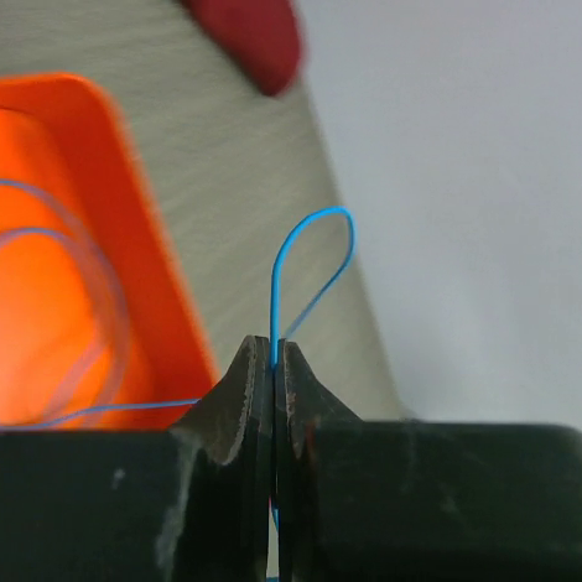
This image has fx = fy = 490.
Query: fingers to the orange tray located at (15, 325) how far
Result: About 5.5 inches from the orange tray located at (15, 325).
